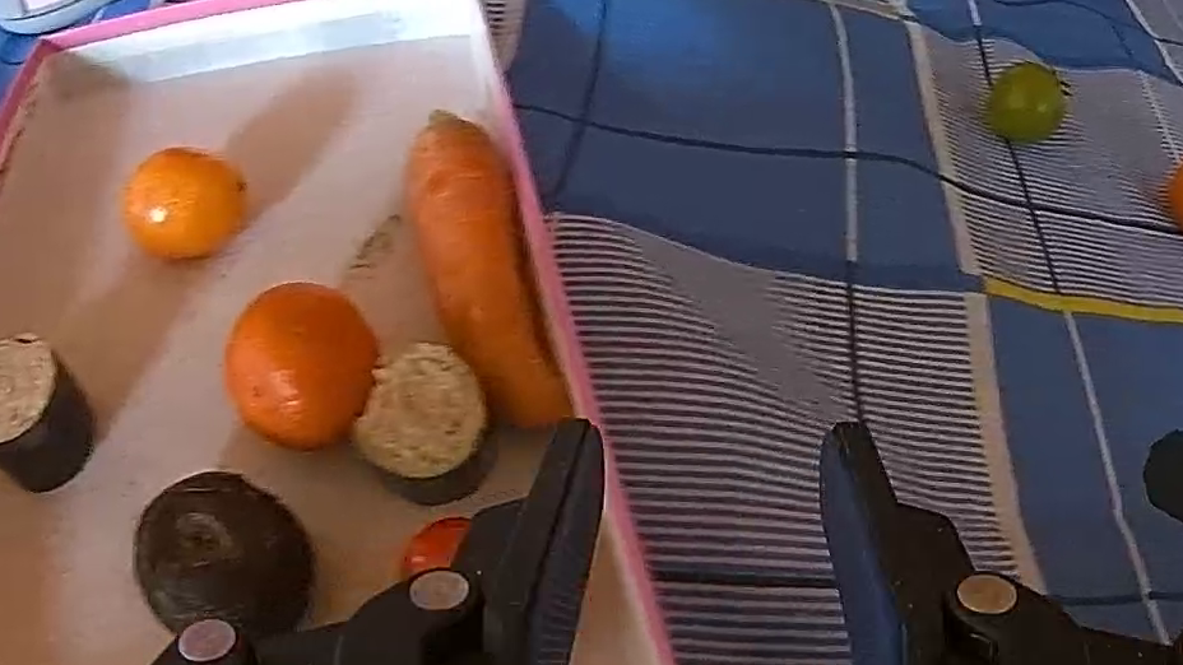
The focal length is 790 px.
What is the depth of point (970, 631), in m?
0.07
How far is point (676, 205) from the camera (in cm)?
25.2
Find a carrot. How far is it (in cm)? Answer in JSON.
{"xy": [455, 184], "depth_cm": 20.2}
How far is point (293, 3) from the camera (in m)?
0.26
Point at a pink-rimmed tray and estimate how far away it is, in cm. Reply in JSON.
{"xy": [306, 133], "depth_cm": 24.2}
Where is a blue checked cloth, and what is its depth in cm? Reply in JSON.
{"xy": [794, 229], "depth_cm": 25.2}
